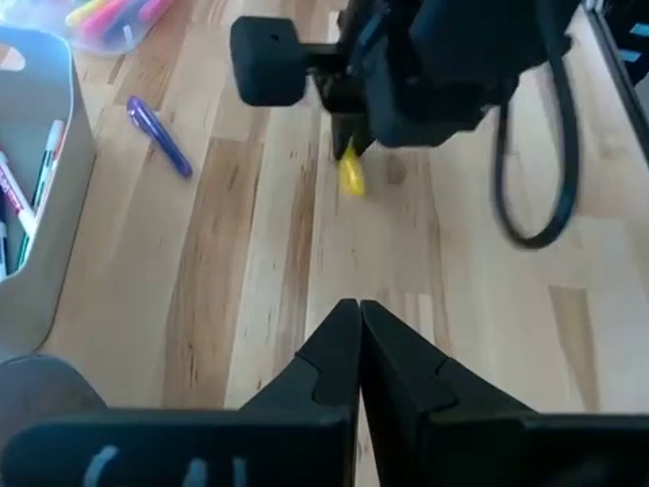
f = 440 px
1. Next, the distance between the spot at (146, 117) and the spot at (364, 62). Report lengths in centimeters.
18.5 cm
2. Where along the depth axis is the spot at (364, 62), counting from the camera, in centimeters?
25.2 cm
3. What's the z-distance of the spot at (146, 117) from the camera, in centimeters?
34.2 cm
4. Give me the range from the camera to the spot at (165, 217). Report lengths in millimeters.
309 mm
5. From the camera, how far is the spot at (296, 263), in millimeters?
307 mm
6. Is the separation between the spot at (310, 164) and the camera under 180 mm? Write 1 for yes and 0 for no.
0
